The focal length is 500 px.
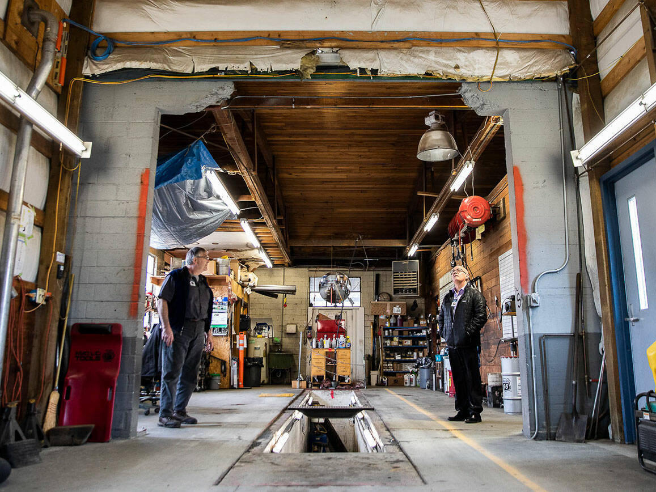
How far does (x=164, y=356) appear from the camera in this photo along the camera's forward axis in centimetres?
474

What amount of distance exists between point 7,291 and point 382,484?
2838 millimetres

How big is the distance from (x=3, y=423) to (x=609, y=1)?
583 cm

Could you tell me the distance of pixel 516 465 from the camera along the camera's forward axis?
3159 mm

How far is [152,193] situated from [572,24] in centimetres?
433

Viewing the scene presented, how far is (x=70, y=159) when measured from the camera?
4465 mm

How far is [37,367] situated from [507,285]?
5.89 metres

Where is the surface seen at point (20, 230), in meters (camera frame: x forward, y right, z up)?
(3.71, -2.29, 0.11)

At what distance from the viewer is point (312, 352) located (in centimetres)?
1158

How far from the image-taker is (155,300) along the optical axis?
27.2 ft

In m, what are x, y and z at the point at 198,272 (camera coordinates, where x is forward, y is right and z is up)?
(4.95, -1.28, -0.27)

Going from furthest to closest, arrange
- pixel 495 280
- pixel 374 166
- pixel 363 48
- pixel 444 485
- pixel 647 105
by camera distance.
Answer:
pixel 374 166 → pixel 495 280 → pixel 363 48 → pixel 647 105 → pixel 444 485

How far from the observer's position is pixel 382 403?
774 cm

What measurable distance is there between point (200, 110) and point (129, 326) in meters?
2.12

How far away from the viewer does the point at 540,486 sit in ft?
8.78

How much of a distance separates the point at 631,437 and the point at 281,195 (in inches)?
348

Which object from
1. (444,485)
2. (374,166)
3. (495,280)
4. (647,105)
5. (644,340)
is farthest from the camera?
(374,166)

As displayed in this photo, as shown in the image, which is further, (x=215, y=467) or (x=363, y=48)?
(x=363, y=48)

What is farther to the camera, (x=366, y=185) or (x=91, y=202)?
(x=366, y=185)

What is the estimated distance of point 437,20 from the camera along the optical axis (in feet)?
16.0

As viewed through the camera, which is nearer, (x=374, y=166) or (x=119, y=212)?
(x=119, y=212)

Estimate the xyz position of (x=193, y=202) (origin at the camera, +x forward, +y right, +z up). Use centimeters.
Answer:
(705, -190, 61)

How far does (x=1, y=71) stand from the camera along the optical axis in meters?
3.56
